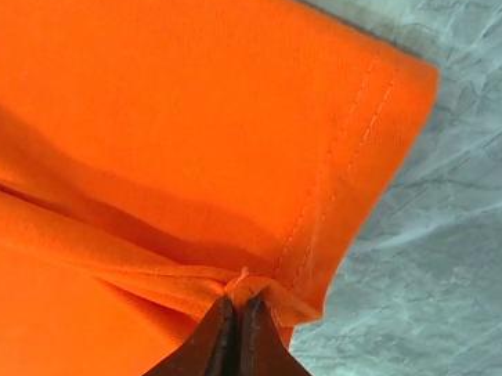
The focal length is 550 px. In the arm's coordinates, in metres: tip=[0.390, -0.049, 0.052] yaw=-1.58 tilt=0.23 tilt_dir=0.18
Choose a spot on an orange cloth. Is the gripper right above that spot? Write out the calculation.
Orange cloth: pixel (80, 134)
Spot straight below the gripper: (248, 242)
Offset right in the picture ≈ -0.048 m
Offset up in the picture ≈ 0.036 m
Picture right, in the arm's axes = (cos(yaw), sin(yaw)) = (cos(-1.58), sin(-1.58)) = (-0.009, -1.000)
Picture up, in the arm's axes = (-sin(yaw), cos(yaw)) = (1.000, -0.009)
Move = offset right × picture right + offset up × picture up = -0.048 × (-0.009, -1.000) + 0.036 × (1.000, -0.009) = (0.036, 0.048) m
Target = tip + move = (0.390, -0.049) + (0.036, 0.048) = (0.426, -0.001) m
Distance to move = √(0.036² + 0.048²) = 0.060 m
Lined up (within 0.02 m)? 0.060 ≥ 0.02, so no
